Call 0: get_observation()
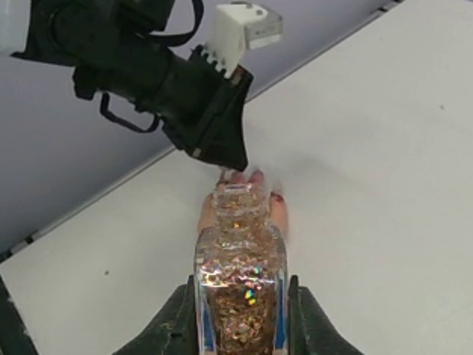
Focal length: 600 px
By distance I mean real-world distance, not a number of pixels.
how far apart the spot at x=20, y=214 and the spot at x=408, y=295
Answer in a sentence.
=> My estimate is 50.1 centimeters.
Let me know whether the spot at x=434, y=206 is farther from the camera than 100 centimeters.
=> no
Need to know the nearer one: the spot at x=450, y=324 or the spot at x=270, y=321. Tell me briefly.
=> Looks like the spot at x=270, y=321.
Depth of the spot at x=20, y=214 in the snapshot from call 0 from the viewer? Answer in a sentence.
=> I'd estimate 76.3 centimeters.
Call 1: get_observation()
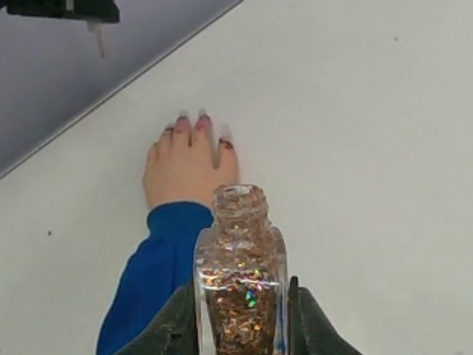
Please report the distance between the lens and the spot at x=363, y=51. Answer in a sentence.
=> The depth is 64.0 centimeters.
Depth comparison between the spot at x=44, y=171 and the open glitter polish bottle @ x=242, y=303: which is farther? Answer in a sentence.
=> The spot at x=44, y=171 is further.
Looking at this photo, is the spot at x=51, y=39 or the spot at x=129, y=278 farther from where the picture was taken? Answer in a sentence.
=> The spot at x=51, y=39 is further.
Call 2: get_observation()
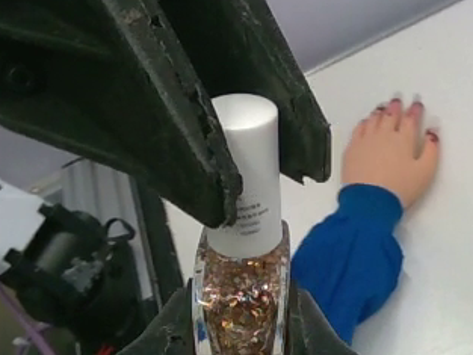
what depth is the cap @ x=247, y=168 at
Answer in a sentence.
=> It's roughly 11.1 centimeters from the lens.
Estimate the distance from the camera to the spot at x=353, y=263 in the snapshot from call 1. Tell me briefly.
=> Close to 47.3 centimeters.
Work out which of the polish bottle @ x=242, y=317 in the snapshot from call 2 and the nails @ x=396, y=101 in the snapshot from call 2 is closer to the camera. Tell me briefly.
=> Closer: the polish bottle
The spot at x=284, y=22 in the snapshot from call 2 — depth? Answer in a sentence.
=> The spot at x=284, y=22 in the snapshot from call 2 sits about 75.1 centimeters away.
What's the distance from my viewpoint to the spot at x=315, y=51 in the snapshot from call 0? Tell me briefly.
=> Looks like 91.0 centimeters.
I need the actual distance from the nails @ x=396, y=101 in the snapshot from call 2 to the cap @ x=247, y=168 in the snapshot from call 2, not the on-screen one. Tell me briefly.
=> Best guess: 54.3 centimeters.
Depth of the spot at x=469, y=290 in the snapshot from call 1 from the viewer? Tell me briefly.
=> 42.6 centimeters, roughly.
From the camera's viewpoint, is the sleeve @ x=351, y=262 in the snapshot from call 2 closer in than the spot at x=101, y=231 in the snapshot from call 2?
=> yes
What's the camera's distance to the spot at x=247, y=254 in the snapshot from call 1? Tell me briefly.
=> About 12.5 centimeters from the camera.
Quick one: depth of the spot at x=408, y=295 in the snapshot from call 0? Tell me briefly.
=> Roughly 49.3 centimeters from the viewpoint.
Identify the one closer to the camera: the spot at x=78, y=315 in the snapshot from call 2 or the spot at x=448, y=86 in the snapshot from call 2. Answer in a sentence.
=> That's the spot at x=78, y=315 in the snapshot from call 2.
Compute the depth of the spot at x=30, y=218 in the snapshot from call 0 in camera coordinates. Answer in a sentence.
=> It's 77.3 centimeters away.
